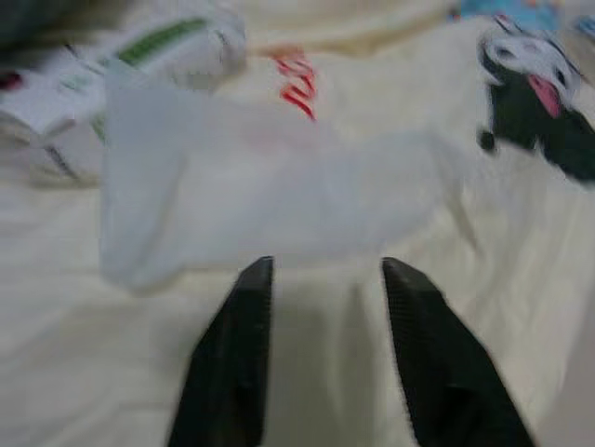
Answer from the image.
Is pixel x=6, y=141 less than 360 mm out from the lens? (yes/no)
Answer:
Yes
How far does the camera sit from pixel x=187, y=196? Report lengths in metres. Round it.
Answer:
Approx. 0.17 m
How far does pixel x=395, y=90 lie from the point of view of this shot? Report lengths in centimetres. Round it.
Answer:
Approx. 26 cm
